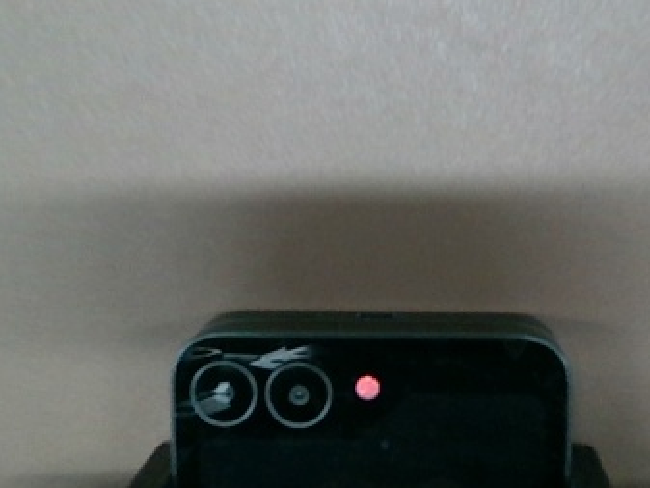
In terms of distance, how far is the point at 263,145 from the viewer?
14.1cm

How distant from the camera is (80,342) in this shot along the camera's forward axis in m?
0.152

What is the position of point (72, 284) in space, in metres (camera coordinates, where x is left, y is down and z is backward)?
(0.048, 0.007, -0.151)

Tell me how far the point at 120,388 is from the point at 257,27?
0.243ft

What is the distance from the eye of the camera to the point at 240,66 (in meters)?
0.139

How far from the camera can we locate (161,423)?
15.3 cm

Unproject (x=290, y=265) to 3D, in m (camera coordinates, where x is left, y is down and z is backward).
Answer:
(0.006, 0.004, -0.144)

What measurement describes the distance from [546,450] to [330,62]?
79 mm

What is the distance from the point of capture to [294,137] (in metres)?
0.140

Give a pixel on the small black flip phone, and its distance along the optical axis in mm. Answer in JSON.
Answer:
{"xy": [373, 398], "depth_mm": 132}

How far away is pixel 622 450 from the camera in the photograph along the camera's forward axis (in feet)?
0.464

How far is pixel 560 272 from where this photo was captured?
13.7cm

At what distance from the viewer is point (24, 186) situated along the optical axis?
0.488 feet

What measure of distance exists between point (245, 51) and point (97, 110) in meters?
0.030

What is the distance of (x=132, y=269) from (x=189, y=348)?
0.023 metres
